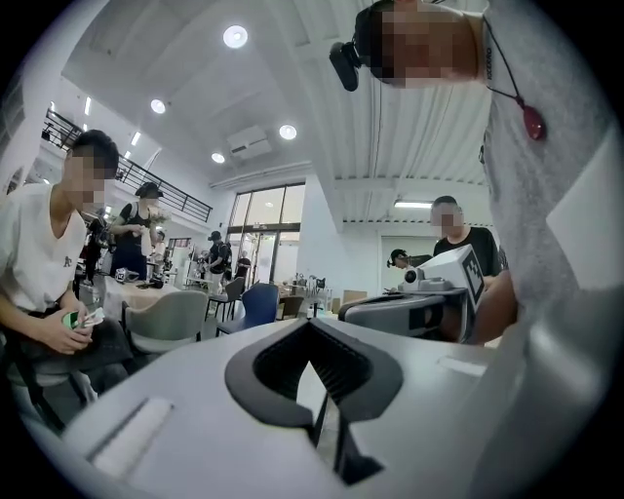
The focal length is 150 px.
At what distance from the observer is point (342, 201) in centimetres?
319.5

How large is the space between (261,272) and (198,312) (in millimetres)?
4538

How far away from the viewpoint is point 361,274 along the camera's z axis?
393.1 centimetres

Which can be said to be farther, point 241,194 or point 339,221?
point 241,194

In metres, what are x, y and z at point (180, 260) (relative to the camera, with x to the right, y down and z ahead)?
(-5.381, 0.545, 4.972)

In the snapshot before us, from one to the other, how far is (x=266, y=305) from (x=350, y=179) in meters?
2.337

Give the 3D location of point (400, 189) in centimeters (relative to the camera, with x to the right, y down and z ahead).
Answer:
(158.5, -102.6, 226.1)

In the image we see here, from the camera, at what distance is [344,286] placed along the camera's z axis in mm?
3954

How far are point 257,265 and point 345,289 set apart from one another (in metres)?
3.129

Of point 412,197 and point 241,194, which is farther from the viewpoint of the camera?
point 241,194

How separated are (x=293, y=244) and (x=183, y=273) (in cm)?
443.2

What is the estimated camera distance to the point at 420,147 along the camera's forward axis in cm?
147.7

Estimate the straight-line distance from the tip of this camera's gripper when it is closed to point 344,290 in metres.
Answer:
4.089

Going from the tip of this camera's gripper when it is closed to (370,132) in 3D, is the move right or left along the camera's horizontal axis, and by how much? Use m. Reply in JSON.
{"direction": "right", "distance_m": 0.732}

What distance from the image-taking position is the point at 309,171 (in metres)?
4.947

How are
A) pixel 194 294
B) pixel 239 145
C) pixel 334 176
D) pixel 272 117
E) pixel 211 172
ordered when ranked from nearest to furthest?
1. pixel 194 294
2. pixel 334 176
3. pixel 272 117
4. pixel 239 145
5. pixel 211 172

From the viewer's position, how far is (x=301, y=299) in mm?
1922

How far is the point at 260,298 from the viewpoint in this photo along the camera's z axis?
1.419m

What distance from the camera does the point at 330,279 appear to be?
407.0 cm

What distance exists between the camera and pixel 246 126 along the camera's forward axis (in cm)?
361.8

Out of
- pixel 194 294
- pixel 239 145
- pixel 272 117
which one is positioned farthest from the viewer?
pixel 239 145

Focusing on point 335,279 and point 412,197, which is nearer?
point 412,197

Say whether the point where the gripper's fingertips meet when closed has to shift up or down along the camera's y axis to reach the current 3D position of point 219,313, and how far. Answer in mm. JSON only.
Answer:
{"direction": "down", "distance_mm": 1223}

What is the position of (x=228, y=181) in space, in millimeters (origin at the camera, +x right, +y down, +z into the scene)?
(-3474, -2819, 5518)

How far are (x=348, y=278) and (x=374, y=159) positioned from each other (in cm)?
301.6

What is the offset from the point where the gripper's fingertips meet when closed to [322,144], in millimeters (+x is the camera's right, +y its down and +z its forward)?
(136, -1281, 1432)

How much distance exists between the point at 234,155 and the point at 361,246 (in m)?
5.652
